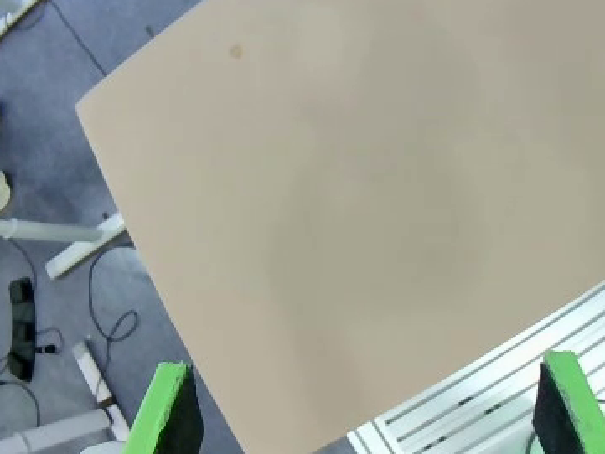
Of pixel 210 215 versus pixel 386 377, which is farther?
pixel 210 215

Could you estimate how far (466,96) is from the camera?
690 millimetres

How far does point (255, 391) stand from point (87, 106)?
1.577 ft

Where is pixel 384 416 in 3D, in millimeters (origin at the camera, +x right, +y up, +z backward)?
(113, -270, -831)

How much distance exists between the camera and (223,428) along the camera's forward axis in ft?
5.69

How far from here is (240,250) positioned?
0.77 meters

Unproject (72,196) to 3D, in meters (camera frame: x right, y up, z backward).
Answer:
(-0.773, 0.096, -1.947)

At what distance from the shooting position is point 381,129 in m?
0.72

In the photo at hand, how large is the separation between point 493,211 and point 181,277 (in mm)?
405

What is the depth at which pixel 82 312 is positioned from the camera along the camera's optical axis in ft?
6.26

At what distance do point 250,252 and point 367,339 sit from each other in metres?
0.18

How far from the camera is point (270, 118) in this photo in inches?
30.24

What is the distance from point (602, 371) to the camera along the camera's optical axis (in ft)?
2.43

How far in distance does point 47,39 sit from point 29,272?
84.3 cm

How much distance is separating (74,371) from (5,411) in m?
0.40

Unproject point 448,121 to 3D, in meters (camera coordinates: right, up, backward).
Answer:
(0.171, 0.125, -0.696)

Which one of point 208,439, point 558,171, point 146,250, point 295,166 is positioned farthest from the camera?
point 208,439

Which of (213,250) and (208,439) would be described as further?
(208,439)

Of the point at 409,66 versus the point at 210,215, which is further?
the point at 210,215

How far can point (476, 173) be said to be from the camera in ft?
2.23

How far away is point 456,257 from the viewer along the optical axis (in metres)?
0.68

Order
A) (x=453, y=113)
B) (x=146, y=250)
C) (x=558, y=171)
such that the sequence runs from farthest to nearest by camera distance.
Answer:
(x=146, y=250), (x=453, y=113), (x=558, y=171)

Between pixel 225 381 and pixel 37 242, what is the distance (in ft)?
4.87
